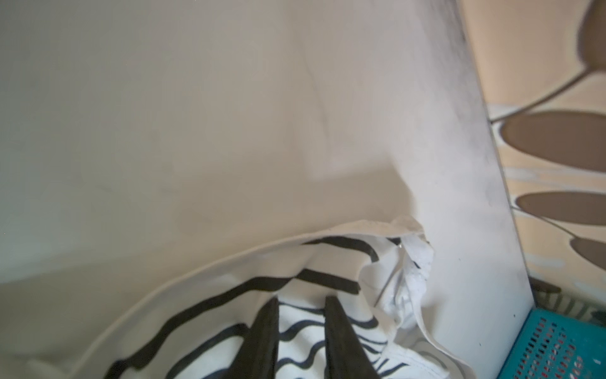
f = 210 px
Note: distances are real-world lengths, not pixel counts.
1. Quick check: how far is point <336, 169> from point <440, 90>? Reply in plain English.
About 8.5 centimetres, straight-line.
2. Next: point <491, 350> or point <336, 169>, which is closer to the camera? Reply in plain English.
Point <336, 169> is closer.
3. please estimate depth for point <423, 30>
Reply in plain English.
Depth: 10.8 centimetres.
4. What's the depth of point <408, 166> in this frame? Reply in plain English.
The camera is 12.6 centimetres from point <408, 166>.
